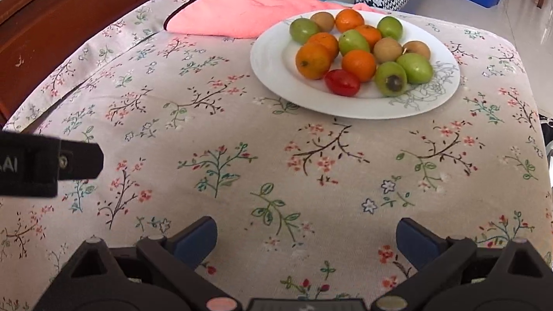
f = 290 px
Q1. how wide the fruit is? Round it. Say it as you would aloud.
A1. One inch.

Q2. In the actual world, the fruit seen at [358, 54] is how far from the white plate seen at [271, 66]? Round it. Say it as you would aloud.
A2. Three inches.

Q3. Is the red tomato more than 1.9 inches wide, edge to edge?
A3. No.

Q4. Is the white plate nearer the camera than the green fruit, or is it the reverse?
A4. The green fruit.

